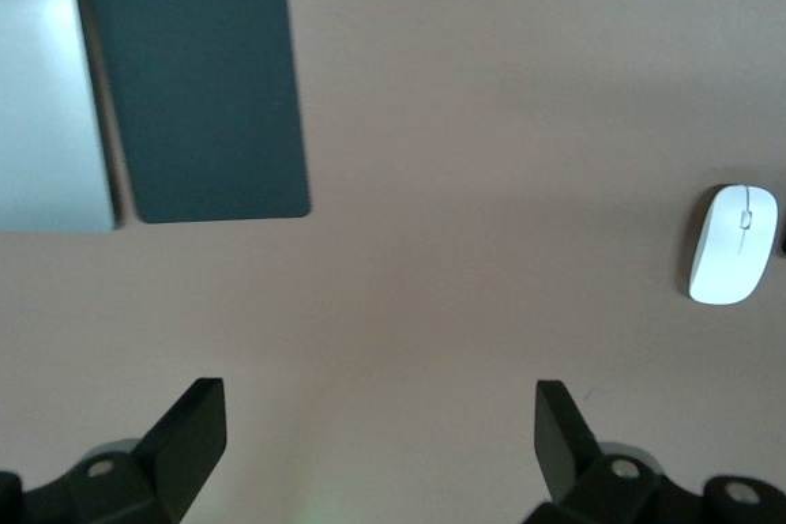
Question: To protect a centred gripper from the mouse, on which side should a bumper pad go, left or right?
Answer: right

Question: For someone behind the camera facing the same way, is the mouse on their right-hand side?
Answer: yes

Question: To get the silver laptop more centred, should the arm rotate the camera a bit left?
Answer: yes

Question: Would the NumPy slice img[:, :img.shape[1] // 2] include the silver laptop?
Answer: yes

